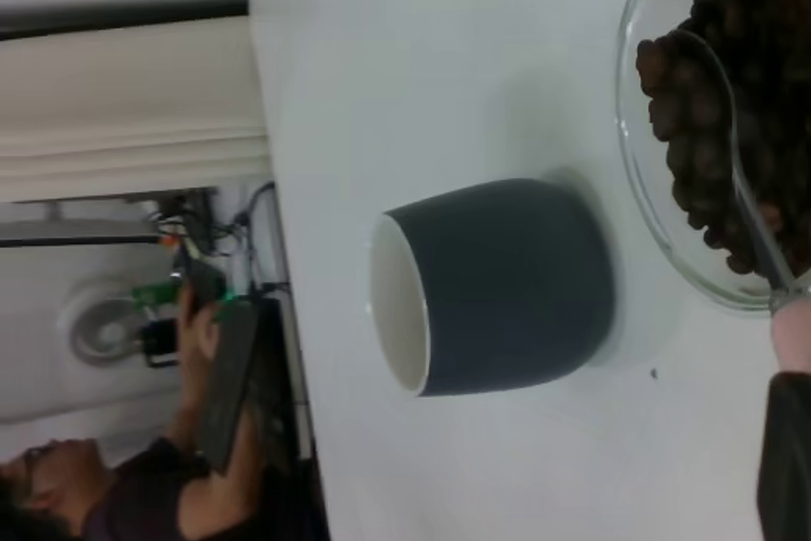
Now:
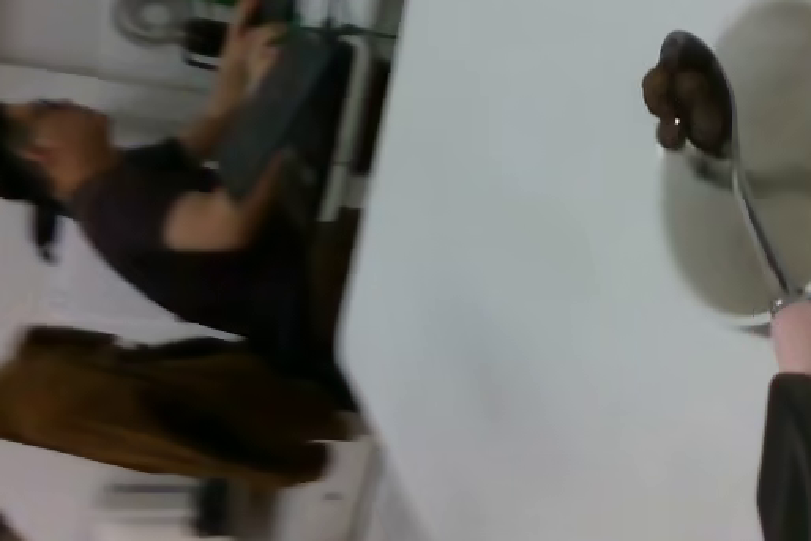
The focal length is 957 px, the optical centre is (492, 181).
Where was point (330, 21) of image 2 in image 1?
[253, 285]
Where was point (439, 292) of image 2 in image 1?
[376, 472]
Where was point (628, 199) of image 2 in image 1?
hidden
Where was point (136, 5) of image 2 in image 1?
[91, 331]
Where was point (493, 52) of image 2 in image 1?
[347, 276]
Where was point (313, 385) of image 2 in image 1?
out of view
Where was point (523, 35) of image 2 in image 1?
[359, 257]
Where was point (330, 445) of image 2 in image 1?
out of view
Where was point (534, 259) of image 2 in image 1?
[416, 416]
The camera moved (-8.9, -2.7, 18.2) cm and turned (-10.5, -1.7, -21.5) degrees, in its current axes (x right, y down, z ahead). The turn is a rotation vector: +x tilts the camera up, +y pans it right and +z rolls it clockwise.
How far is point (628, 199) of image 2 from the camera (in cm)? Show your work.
Match in image 1: hidden, so can't triangulate
Depth ≈ 43.2 cm
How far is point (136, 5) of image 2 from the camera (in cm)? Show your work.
Match in image 1: (91, 331)
Lens distortion: small
Without the rotation = (91, 331) rotated by (10.5, 1.7, 21.5) degrees = (128, 8)
Parallax in x = 128 - 136 = -8 px, too small to triangulate
Depth ≈ 249.8 cm
